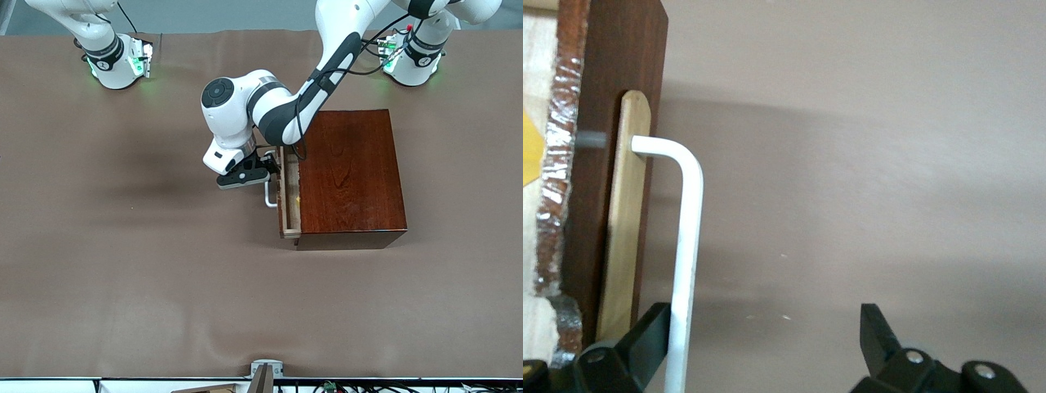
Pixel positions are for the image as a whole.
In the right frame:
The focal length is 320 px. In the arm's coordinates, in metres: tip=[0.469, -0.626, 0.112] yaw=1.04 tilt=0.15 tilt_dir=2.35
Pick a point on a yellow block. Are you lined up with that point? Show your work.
Yellow block: at (532, 151)
Where the gripper would land: (771, 277)
Gap right in the picture ≈ -0.133 m
Gap up in the picture ≈ 0.092 m
Picture right, in the arm's axes = (cos(yaw), sin(yaw)) = (cos(1.04), sin(1.04)) = (0.506, 0.862)
Picture up, in the arm's axes = (-sin(yaw), cos(yaw)) = (-0.862, 0.506)
Move = gap right · picture right + gap up · picture up = -0.133 · (0.506, 0.862) + 0.092 · (-0.862, 0.506) = (-0.147, -0.068) m
Target = tip + move = (0.469, -0.626) + (-0.147, -0.068) = (0.322, -0.694) m
Distance to move = √((-0.147)² + (-0.068)²) = 0.162 m
Lined up (within 0.02 m)? 0.162 ≥ 0.02, so no
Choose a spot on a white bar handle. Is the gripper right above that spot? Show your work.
White bar handle: at (686, 237)
Where the gripper would land: (771, 277)
Gap right in the picture ≈ -0.033 m
Gap up in the picture ≈ 0.044 m
Picture right, in the arm's axes = (cos(yaw), sin(yaw)) = (cos(1.04), sin(1.04)) = (0.506, 0.862)
Picture up, in the arm's axes = (-sin(yaw), cos(yaw)) = (-0.862, 0.506)
Move = gap right · picture right + gap up · picture up = -0.033 · (0.506, 0.862) + 0.044 · (-0.862, 0.506) = (-0.055, -0.006) m
Target = tip + move = (0.469, -0.626) + (-0.055, -0.006) = (0.414, -0.632) m
Distance to move = √((-0.055)² + (-0.006)²) = 0.055 m
Lined up (within 0.02 m)? 0.055 ≥ 0.02, so no
